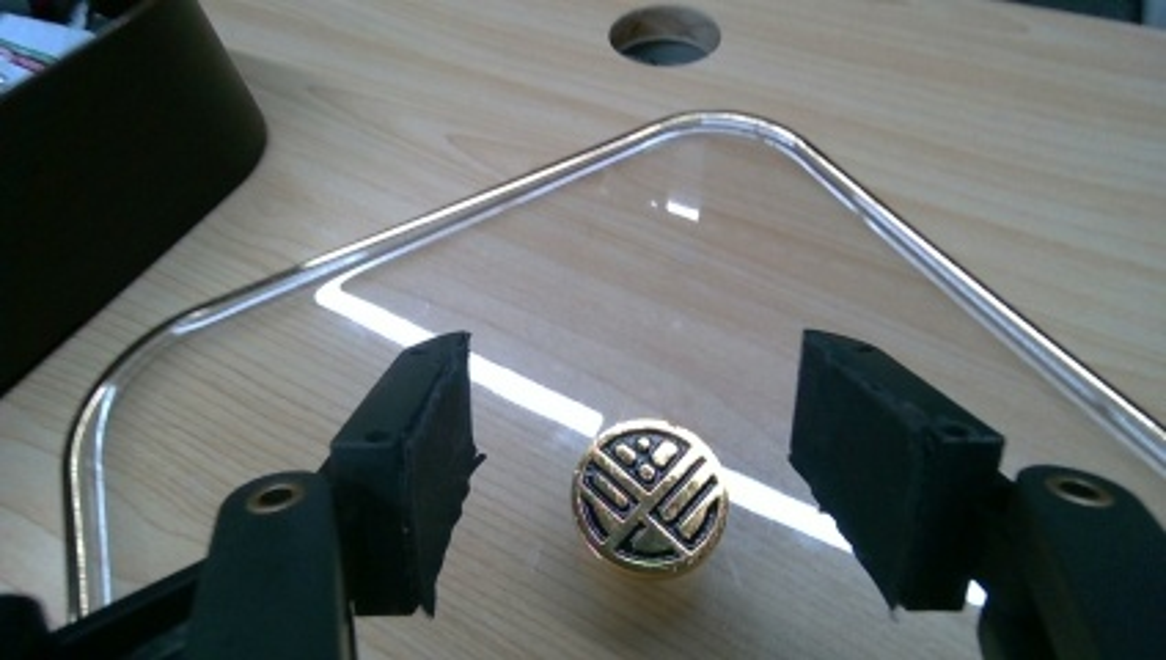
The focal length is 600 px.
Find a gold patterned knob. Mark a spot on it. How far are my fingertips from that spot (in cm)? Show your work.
Where the fingertips would meet: pixel (629, 364), depth ≈ 11.2 cm
Gold patterned knob: pixel (650, 496), depth ≈ 12.6 cm
Forward = object depth − fingertip depth = 12.6 − 11.2 = 1.4 cm
Right of the fingertips ≈ 0.6 cm
Down from the fingertips ≈ 2.9 cm
Distance = √(forward² + right² + down²) = √(1.4² + 0.6² + 2.9²) = 3.3 cm
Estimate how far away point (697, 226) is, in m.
0.203
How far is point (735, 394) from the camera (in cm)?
16.8
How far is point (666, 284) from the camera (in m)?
0.190
